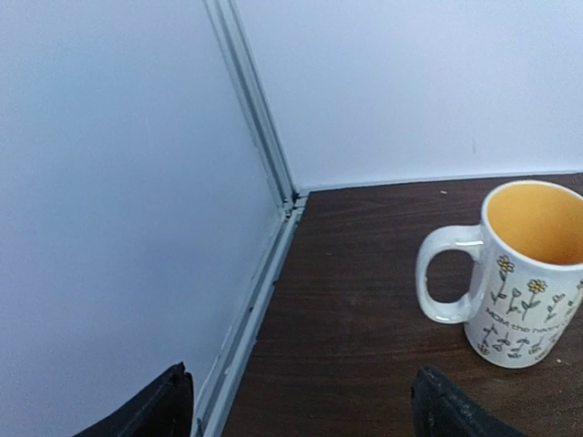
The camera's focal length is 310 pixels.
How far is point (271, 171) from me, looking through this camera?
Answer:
In this image, the depth of point (271, 171) is roughly 0.491 m.
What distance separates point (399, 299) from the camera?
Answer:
From the lens, point (399, 299) is about 0.278 m away.
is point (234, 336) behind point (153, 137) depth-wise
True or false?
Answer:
true
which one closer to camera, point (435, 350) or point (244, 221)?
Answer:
Of point (435, 350) and point (244, 221), the lower depth value goes to point (435, 350).
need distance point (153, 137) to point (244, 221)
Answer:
Point (153, 137) and point (244, 221) sit about 0.181 m from each other.
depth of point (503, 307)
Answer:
From the viewpoint of this photo, point (503, 307) is 0.157 m away.
